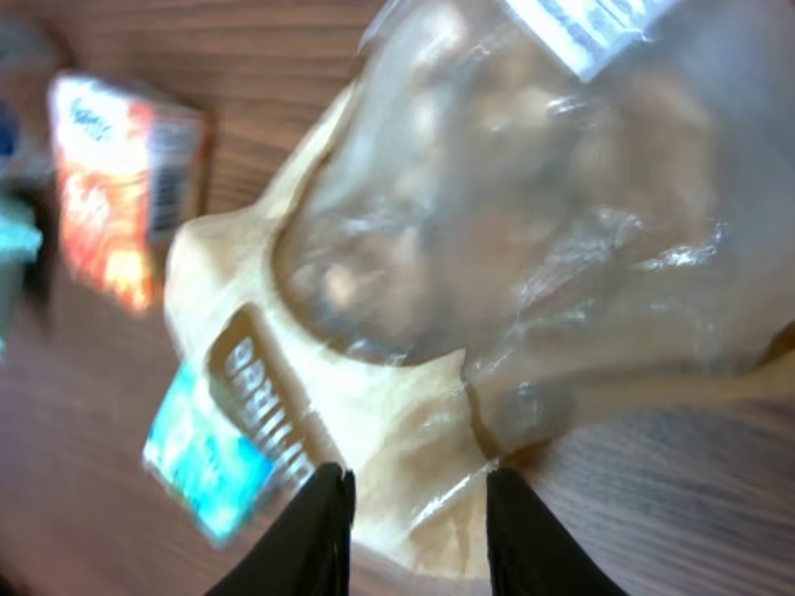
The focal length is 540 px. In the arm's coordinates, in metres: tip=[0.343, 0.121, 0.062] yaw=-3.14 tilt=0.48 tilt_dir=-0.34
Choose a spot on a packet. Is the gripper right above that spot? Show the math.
Packet: pixel (130, 134)
Where the gripper would land: (542, 354)
Error right in the image ~ -0.137 m
Error up in the image ~ 0.062 m
Image right, in the arm's axes = (cos(yaw), sin(yaw)) = (cos(-3.14), sin(-3.14)) = (-1.000, -0.002)
Image up, in the arm's axes = (-sin(yaw), cos(yaw)) = (0.002, -1.000)
Move = error right * image right + error up * image up = -0.137 * (-1.000, -0.002) + 0.062 * (0.002, -1.000) = (0.137, -0.062) m
New position = tip + move = (0.343, 0.121) + (0.137, -0.062) = (0.480, 0.059) m
Distance to move = sqrt(0.137**2 + (-0.062)**2) = 0.150 m
Lined up (within 0.02 m)? 0.150 >= 0.02, so no
